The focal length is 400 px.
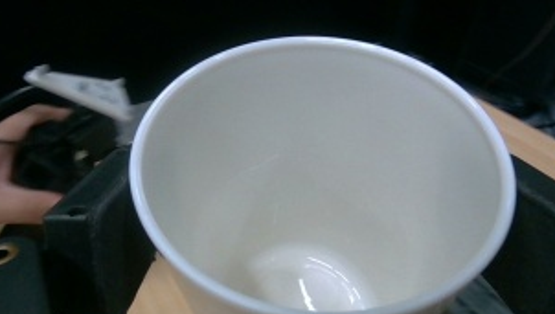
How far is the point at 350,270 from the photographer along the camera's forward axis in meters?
0.15

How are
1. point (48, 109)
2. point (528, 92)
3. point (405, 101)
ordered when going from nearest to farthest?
point (405, 101)
point (48, 109)
point (528, 92)

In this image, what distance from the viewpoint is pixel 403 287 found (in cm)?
11.9

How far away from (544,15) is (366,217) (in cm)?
143.2

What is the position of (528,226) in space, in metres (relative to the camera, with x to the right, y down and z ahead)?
(0.047, 0.013, 0.076)

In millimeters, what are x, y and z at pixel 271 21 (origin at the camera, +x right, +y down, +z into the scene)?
(-16, -332, 965)

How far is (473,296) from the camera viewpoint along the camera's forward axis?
0.29 m

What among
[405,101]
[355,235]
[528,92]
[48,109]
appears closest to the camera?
[405,101]

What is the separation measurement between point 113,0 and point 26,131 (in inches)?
17.04

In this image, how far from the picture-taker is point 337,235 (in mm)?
150

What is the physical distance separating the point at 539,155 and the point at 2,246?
1.616 ft

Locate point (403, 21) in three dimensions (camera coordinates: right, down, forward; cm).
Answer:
(43.7, -47.4, 138.7)

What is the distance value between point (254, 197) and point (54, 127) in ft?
0.69

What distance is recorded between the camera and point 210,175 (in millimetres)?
112

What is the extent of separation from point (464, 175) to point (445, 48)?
144.4 centimetres

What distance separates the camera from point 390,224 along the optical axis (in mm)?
125

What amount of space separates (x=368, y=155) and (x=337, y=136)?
0.01 m

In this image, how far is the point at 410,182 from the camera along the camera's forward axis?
11.0 cm

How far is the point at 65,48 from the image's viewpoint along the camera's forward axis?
61.6cm

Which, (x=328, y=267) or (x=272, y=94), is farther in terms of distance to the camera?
(x=328, y=267)

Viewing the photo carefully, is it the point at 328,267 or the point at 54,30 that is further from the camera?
the point at 54,30

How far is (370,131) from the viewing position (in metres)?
0.12
